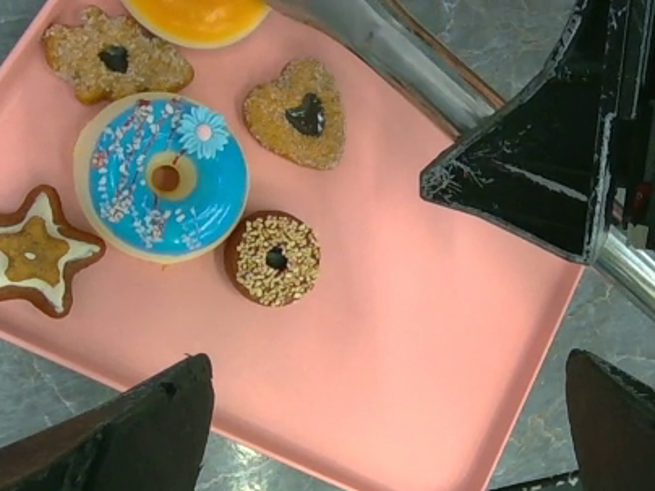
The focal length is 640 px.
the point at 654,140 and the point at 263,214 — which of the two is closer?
the point at 654,140

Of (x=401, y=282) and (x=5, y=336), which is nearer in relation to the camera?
(x=5, y=336)

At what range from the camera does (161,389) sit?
0.124 meters

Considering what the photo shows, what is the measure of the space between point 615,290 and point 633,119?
0.265m

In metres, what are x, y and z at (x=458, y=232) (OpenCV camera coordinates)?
(0.074, -0.007, 0.357)

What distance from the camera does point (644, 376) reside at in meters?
0.427

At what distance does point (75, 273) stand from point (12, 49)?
0.092m

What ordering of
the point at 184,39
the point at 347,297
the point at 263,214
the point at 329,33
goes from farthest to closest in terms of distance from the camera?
the point at 347,297
the point at 263,214
the point at 184,39
the point at 329,33

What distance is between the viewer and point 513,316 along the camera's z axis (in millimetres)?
374

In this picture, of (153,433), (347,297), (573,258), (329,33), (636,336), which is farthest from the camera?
(636,336)

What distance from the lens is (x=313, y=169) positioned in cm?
31.7

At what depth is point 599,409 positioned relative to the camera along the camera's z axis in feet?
0.385

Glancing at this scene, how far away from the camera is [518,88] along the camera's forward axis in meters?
0.379

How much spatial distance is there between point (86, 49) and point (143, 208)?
70 mm

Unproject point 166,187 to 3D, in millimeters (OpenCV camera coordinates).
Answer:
(-64, -23, 265)

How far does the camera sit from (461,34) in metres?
0.361

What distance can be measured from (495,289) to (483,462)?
10.2cm

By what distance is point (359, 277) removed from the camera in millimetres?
331

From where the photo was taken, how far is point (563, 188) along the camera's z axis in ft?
0.688

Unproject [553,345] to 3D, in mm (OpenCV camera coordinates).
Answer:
(145, 64, 391)

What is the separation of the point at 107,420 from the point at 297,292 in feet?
0.640

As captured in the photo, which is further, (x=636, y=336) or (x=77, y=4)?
(x=636, y=336)

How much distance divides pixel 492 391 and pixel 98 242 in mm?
231
